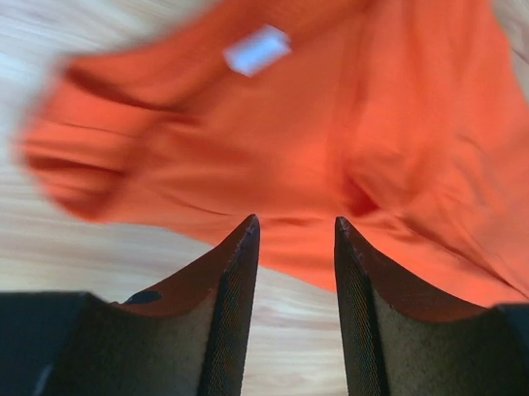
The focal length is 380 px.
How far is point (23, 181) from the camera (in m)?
0.197
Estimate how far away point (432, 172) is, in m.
0.285
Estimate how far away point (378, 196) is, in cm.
28.0
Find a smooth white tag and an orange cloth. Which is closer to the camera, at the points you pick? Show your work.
Smooth white tag: at (263, 48), depth ≈ 19.5 cm
Orange cloth: at (392, 124), depth ≈ 24.7 cm
Compare the depths: 19.5 < 24.7
Answer: smooth white tag
